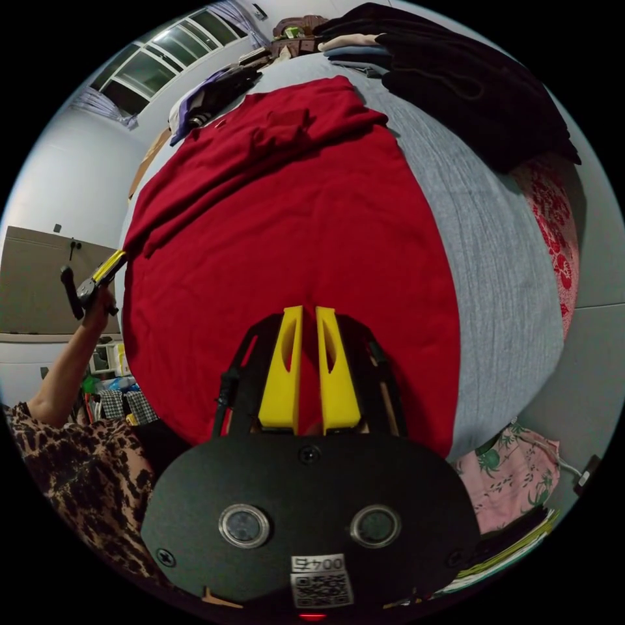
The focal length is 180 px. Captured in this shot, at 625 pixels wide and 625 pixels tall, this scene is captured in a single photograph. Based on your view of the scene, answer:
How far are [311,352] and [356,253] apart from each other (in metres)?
0.094

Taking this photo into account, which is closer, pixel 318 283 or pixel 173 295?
pixel 318 283

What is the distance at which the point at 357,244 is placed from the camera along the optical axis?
0.483 ft

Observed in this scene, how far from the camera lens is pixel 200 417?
0.640 feet

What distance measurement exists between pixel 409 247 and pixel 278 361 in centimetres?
13.5

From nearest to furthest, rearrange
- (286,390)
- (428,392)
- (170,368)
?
1. (286,390)
2. (428,392)
3. (170,368)

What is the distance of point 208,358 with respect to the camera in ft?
0.629

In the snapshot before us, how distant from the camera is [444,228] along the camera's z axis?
0.429 feet

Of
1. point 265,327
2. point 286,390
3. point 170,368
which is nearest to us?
point 286,390

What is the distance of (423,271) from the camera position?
0.426 ft

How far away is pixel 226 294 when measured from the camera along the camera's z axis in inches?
7.30

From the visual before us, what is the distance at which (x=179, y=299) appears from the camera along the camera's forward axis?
0.696ft

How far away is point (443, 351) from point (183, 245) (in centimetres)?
34.0

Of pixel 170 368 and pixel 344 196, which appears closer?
pixel 344 196

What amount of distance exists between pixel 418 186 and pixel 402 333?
0.458 ft

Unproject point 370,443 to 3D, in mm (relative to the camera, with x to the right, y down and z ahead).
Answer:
(18, 39, 47)

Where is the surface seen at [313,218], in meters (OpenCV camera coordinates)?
(0.000, -0.095, 0.159)

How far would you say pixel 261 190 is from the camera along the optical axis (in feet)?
0.585

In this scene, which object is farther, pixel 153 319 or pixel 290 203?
pixel 153 319

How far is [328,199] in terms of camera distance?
156 mm

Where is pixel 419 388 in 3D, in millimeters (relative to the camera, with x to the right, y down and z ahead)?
(88, 59, 128)

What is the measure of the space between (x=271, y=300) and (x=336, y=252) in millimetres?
75

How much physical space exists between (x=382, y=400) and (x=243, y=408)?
0.180ft
